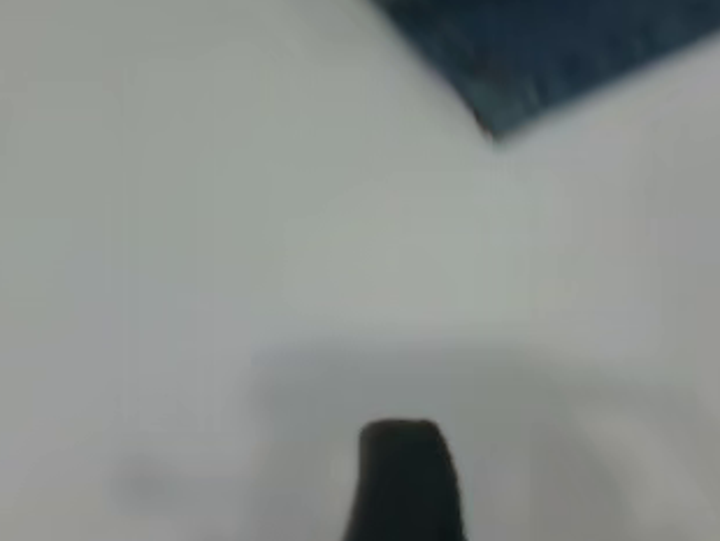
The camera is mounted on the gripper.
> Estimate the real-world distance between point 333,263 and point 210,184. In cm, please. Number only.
4.7
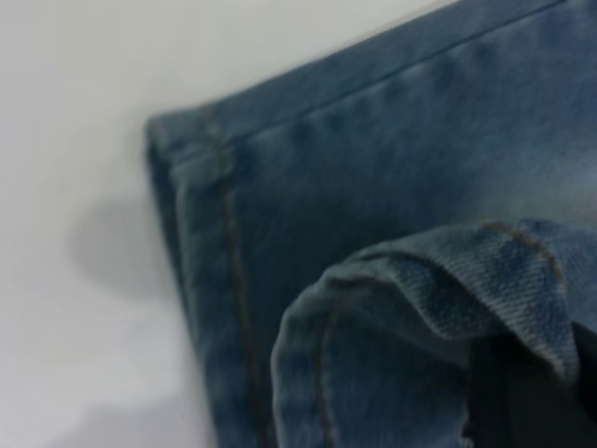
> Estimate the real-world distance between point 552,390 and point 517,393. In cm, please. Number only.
0.7
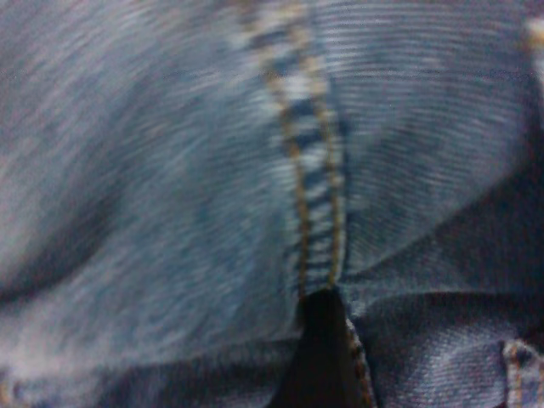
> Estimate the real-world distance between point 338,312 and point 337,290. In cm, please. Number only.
1.0
